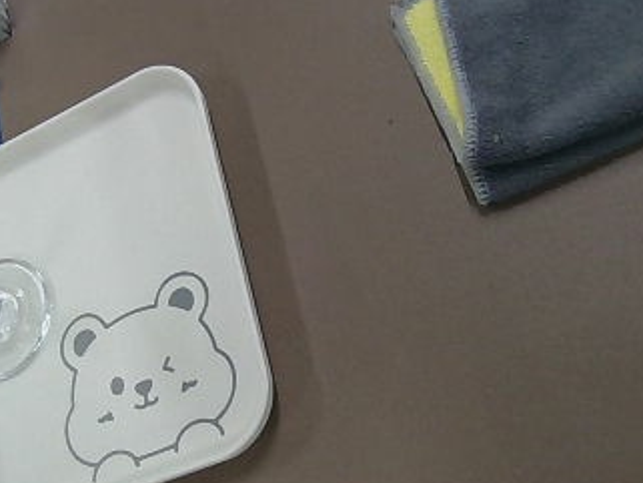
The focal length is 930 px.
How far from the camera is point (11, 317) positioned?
503 millimetres

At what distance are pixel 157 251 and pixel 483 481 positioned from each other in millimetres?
206

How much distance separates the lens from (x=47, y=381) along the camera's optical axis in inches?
19.12

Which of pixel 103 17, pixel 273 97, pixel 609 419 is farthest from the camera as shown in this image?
pixel 103 17

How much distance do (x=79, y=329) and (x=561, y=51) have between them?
277 mm

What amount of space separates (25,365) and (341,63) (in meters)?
0.233

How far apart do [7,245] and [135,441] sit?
15.0 centimetres

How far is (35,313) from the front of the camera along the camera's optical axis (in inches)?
19.69

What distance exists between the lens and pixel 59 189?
52.1 cm

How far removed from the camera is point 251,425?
42.2 centimetres

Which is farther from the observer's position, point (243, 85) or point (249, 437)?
point (243, 85)

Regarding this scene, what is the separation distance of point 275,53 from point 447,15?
96 millimetres

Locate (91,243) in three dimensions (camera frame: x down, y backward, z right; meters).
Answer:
(0.001, -0.501, -0.126)

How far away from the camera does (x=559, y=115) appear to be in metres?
0.399

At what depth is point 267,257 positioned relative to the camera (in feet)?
1.501

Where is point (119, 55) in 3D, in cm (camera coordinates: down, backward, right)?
(-10.7, -53.6, -11.7)

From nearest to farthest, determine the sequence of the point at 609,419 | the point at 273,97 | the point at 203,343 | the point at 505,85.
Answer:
the point at 609,419
the point at 505,85
the point at 203,343
the point at 273,97

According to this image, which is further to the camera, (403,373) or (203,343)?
(203,343)

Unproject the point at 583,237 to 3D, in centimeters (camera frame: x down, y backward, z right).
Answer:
(-0.1, -39.9, 11.1)

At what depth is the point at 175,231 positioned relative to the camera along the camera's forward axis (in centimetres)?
48.1

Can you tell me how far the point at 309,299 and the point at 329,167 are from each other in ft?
0.220

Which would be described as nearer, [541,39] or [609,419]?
[609,419]

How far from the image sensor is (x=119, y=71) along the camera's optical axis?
1.745 feet
